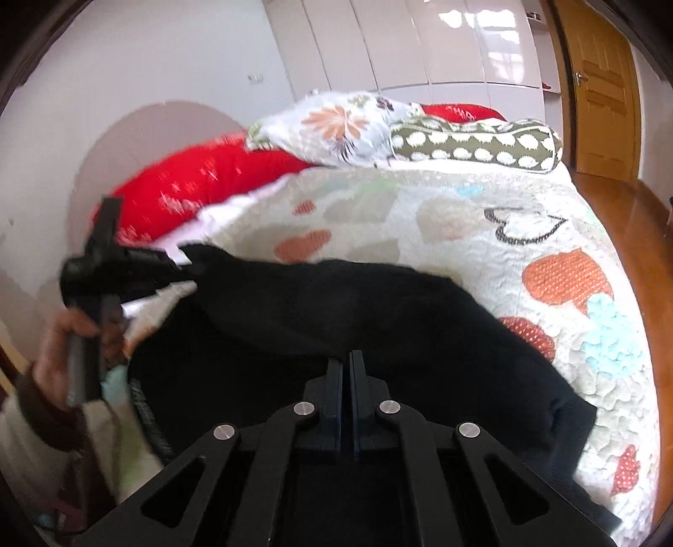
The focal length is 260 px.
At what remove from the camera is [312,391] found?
0.294 feet

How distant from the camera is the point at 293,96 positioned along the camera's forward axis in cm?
197.1

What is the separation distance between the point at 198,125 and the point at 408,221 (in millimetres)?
1797

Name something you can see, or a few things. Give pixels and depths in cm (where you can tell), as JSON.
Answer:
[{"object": "bed", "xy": [483, 218], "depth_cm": 30.3}, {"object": "black pants", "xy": [337, 303]}]

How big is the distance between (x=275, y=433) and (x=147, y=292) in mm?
300

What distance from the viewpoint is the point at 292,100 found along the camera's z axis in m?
1.972

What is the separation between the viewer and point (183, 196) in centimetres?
65.5

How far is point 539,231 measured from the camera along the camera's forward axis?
0.249 meters

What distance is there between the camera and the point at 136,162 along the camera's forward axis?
104.7 cm

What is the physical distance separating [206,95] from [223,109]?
19.2cm

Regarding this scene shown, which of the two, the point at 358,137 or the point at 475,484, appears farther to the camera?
the point at 358,137

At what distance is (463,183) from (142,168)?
66.15 inches

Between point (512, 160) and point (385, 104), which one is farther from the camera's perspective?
point (385, 104)

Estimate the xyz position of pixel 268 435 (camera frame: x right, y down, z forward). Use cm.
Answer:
(-2.1, 4.2, 6.4)

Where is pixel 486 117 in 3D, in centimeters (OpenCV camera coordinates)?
(62.1, -74.7, 80.7)

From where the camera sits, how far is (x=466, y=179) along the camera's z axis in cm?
42.0

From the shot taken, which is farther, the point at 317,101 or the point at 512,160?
the point at 317,101

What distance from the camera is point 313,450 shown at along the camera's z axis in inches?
2.53
